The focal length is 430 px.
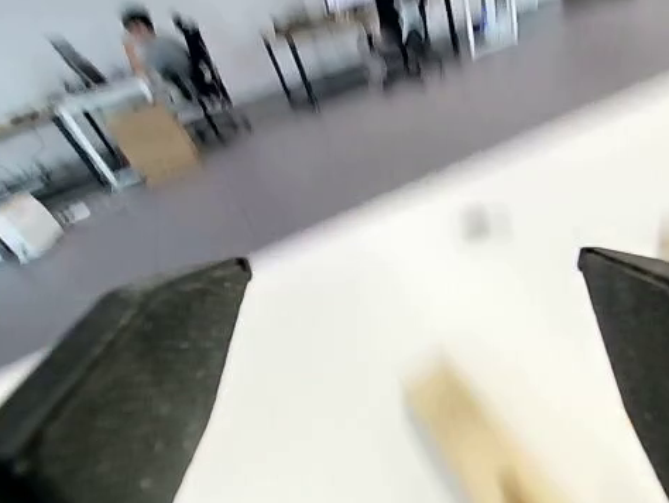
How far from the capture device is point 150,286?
0.243ft

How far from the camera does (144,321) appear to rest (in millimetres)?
66

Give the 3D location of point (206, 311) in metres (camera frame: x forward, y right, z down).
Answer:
(0.084, -0.024, 0.011)

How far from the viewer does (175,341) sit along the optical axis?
73 mm

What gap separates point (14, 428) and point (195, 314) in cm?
3.2

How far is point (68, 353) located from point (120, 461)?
0.051ft

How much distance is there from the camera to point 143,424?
6.4cm

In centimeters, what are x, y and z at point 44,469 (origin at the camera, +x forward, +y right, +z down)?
(5.1, -3.1, 2.4)

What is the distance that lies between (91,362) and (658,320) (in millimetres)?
83

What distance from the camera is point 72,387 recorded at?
0.055m

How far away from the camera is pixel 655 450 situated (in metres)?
0.067

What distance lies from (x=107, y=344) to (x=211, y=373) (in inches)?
1.04

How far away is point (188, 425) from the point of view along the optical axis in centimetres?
7.6

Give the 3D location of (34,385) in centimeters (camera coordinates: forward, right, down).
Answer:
(5.7, -3.6, 1.6)

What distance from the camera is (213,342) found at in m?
0.085

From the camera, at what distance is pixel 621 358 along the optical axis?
77mm
